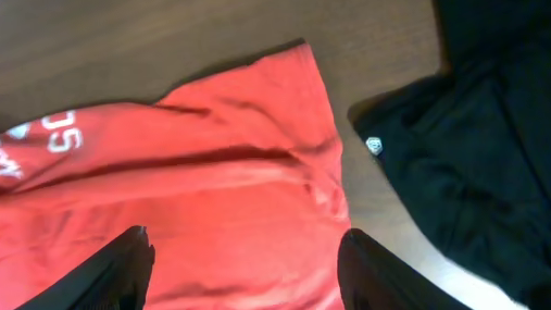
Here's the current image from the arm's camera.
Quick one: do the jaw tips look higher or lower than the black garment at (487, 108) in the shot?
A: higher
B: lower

B

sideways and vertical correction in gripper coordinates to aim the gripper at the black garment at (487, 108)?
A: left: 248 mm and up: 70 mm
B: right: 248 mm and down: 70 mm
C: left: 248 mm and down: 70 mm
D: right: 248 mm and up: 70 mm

B

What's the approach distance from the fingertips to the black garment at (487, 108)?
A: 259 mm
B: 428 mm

A

